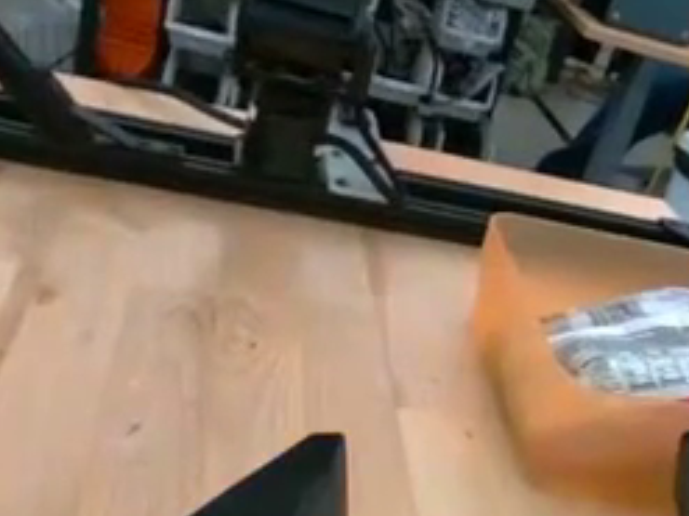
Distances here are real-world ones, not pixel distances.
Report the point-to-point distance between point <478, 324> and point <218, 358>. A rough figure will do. about 16 centimetres
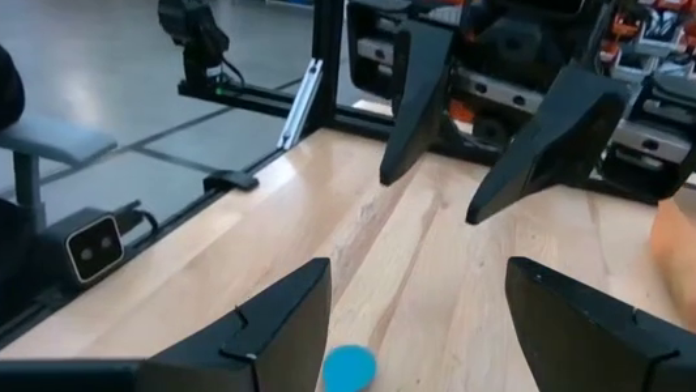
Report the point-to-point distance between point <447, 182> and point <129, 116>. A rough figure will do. about 269 centimetres
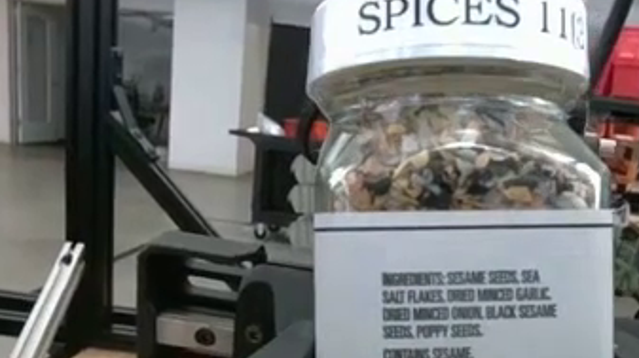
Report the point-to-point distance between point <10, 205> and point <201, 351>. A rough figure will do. about 430 centimetres
